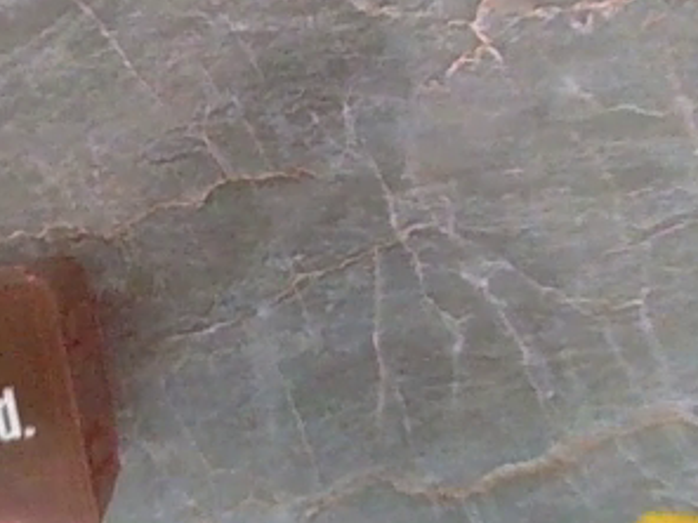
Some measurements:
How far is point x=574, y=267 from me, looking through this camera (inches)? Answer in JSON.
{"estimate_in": 5.6}
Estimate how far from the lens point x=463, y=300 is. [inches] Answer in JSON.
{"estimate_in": 5.7}
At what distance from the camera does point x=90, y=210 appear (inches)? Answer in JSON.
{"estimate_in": 5.5}
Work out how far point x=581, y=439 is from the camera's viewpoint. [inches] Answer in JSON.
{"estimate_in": 5.8}
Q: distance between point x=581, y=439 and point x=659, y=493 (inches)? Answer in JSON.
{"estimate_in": 0.6}
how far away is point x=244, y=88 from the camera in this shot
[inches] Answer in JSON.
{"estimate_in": 5.4}
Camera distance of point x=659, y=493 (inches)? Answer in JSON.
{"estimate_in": 5.9}
